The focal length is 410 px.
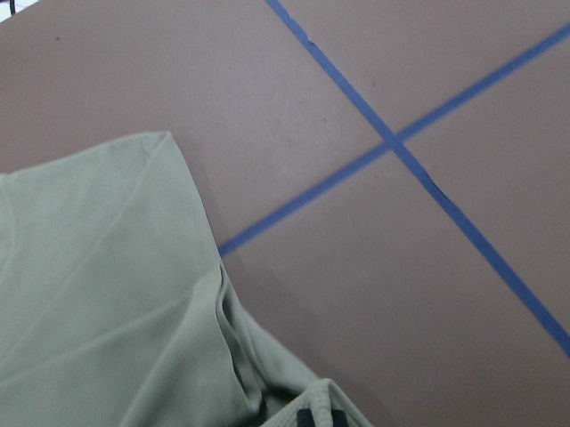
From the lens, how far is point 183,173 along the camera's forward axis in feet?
1.18

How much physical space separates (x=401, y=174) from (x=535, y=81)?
140 millimetres

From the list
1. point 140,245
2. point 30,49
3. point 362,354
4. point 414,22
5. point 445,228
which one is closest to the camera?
point 362,354

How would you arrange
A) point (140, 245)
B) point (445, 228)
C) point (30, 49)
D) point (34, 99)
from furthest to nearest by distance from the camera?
point (30, 49), point (34, 99), point (140, 245), point (445, 228)

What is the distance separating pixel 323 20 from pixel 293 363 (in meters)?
0.32

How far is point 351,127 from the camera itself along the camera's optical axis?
352mm

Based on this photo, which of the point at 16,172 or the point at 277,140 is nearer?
the point at 277,140

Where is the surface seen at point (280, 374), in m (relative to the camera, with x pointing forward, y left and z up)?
(0.284, 0.004, -0.112)

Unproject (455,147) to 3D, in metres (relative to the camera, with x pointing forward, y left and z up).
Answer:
(0.329, -0.135, 0.052)

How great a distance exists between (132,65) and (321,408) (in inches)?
15.08

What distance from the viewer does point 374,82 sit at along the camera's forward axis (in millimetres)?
366

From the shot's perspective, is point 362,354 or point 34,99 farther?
point 34,99

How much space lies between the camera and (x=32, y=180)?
384 millimetres

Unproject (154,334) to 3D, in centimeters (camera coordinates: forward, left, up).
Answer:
(30.9, 9.9, -9.2)

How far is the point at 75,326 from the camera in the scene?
0.32m

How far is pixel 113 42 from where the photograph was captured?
0.44m

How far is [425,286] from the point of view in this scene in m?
0.29

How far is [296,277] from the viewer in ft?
1.02

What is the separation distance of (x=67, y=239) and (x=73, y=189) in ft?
0.16

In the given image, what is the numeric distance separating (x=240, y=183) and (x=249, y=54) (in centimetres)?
14.0

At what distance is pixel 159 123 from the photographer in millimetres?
387

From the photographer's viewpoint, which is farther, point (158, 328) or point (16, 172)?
point (16, 172)

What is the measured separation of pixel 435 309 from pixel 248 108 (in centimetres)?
23.1
